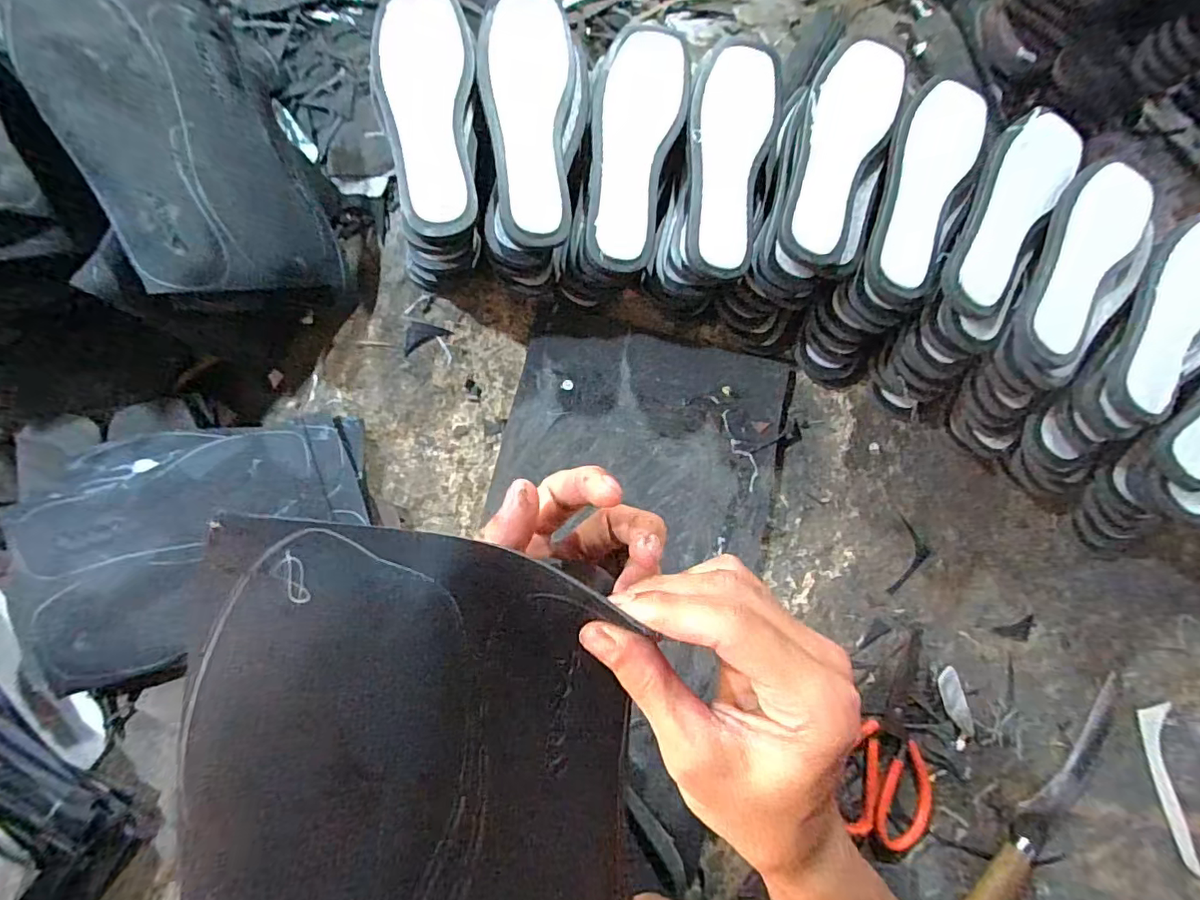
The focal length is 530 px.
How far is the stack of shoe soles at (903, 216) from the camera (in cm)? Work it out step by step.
Edges: (969, 86), (826, 386)
True span ≈ 35.3 cm
Span in the image = √((969 - 826)² + (386 - 86)²) = 332 px
Depth = focal length · true span / span in the image = 530 · 35.3 / 332 = 56.4 cm
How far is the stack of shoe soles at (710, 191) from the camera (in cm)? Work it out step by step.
Edges: (756, 43), (686, 311)
True span ≈ 29.4 cm
Span in the image = √((756 - 686)² + (311 - 43)²) = 277 px
Depth = focal length · true span / span in the image = 530 · 29.4 / 277 = 56.3 cm
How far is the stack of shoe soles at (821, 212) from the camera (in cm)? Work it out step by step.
Edges: (875, 39), (763, 348)
True span ≈ 34.0 cm
Span in the image = √((875 - 763)² + (348 - 39)²) = 329 px
Depth = focal length · true span / span in the image = 530 · 34.0 / 329 = 54.8 cm
